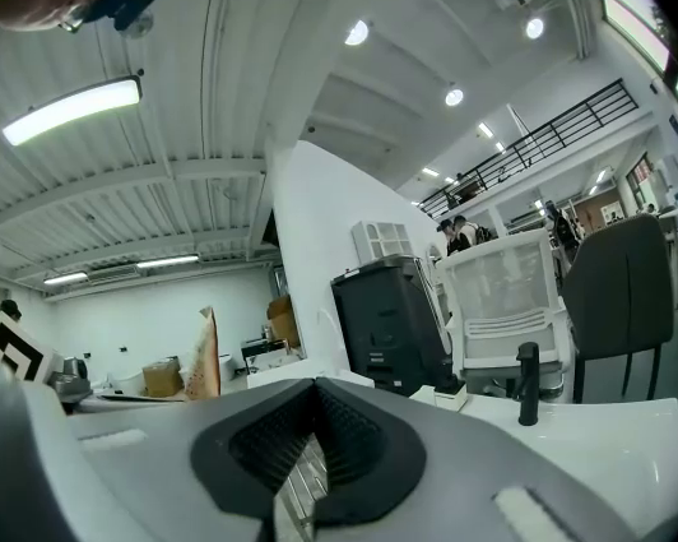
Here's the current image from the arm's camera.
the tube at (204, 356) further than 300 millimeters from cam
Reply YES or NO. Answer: NO
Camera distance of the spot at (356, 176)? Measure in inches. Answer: About 128.3 inches.
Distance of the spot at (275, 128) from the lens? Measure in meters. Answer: About 1.465 meters.
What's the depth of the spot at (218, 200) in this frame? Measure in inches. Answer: The spot at (218, 200) sits about 91.5 inches away.
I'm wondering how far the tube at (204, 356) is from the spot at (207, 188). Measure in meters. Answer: About 2.684 meters, straight-line.
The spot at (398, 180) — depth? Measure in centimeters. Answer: 618.8 centimeters or so.
